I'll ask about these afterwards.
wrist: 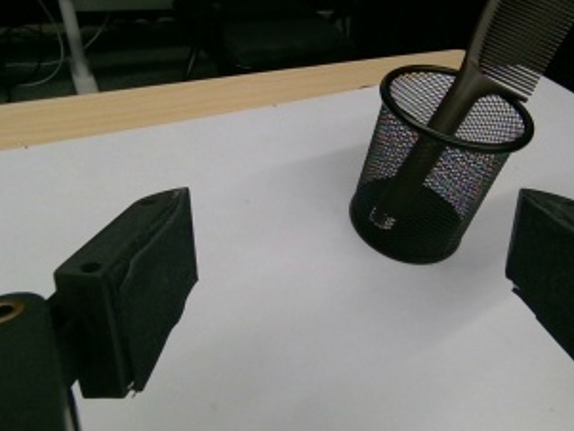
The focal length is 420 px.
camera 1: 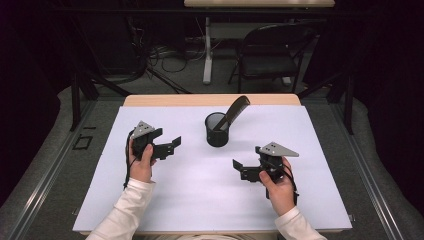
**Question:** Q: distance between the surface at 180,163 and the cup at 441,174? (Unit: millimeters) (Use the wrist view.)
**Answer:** About 191 mm apart.

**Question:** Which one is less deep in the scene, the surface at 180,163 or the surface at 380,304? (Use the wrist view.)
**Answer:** Should be the surface at 380,304.

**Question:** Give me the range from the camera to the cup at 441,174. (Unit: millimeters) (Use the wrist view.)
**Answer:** The depth is 219 mm.

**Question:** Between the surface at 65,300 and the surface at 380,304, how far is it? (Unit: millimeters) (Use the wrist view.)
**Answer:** About 198 mm apart.

